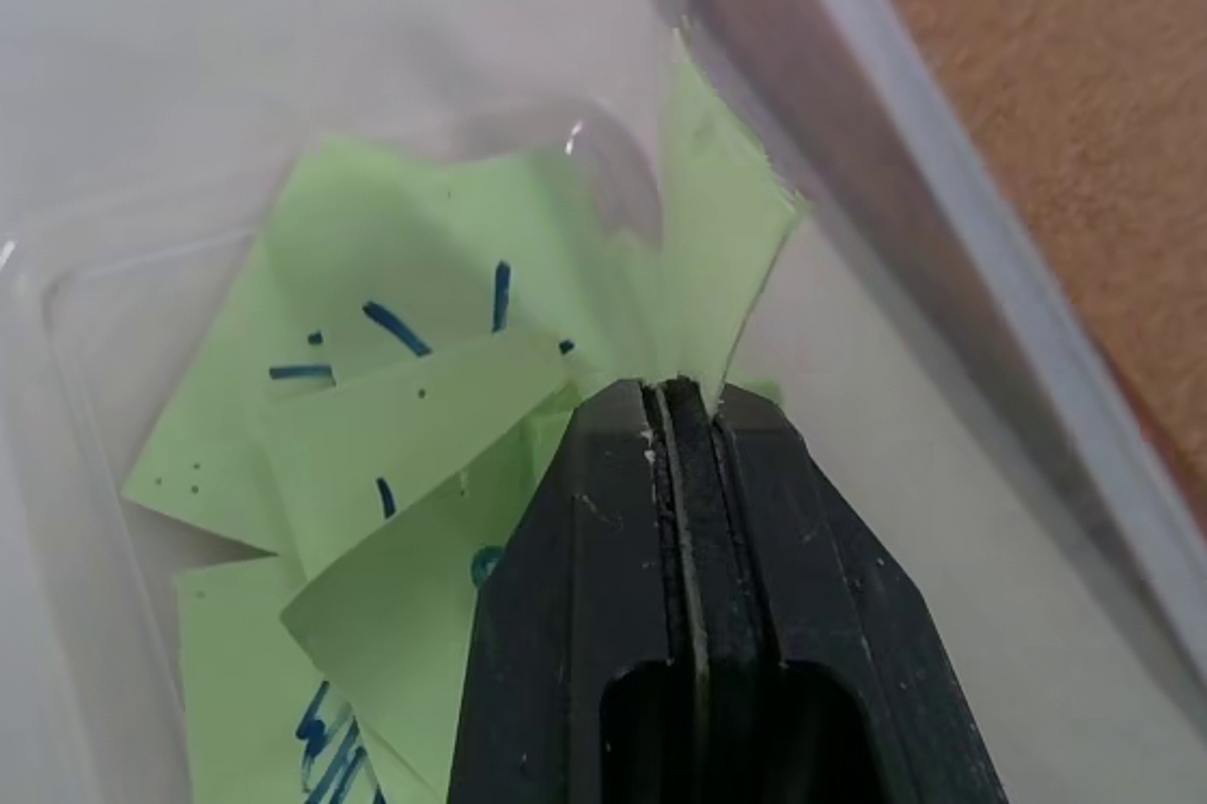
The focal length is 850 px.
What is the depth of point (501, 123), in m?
0.161
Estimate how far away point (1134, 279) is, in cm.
18.2
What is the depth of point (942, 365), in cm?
16.7
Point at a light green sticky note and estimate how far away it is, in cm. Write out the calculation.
Location: (404, 425)
Endpoints: (285, 498), (522, 330)
Apparent size = √((522 − 285)² + (498 − 330)²) = 291 px
Real size ≈ 4.4 cm
Distance from the camera = focal length × real size ÷ apparent size = 850 × 4.4 ÷ 291 = 12.9 cm
